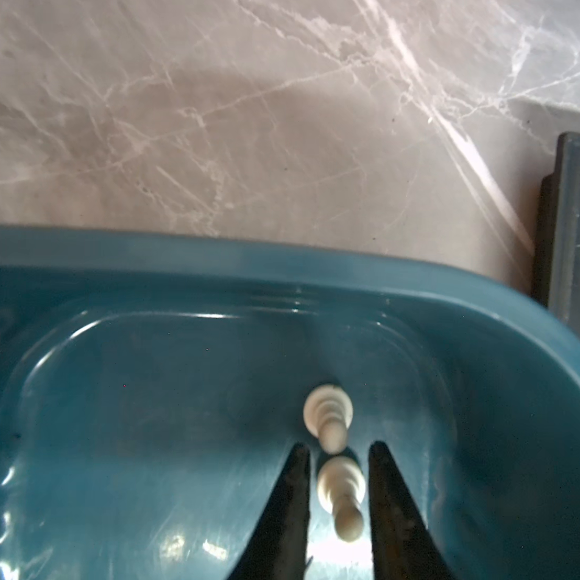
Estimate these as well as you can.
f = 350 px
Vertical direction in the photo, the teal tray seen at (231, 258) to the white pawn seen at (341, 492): down.
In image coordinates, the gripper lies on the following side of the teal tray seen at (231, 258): right.
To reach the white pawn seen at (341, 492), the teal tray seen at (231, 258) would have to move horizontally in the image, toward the right.
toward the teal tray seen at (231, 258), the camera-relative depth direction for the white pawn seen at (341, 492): closer
